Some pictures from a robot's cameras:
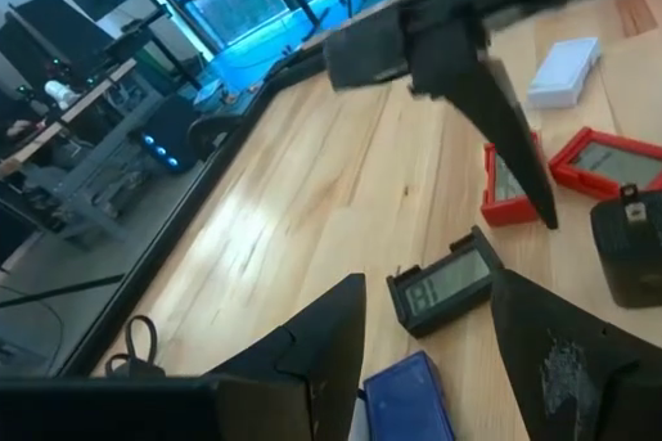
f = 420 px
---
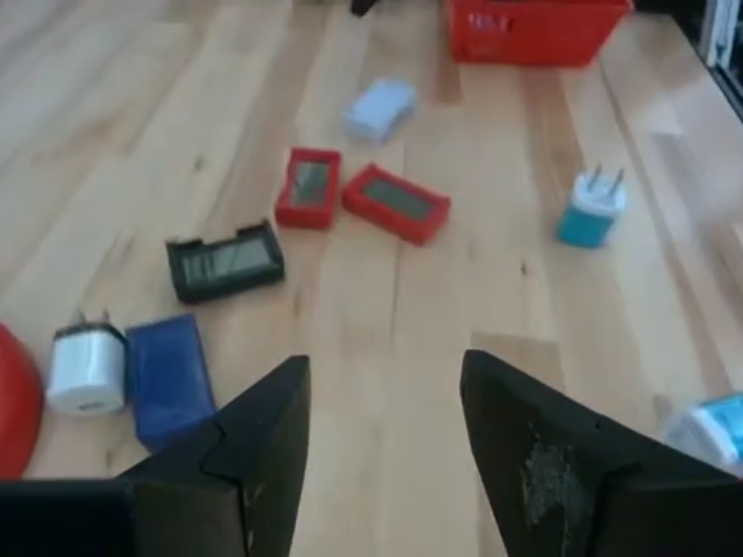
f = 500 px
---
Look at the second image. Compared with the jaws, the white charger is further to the left in the image.
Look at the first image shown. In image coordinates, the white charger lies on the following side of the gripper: right.
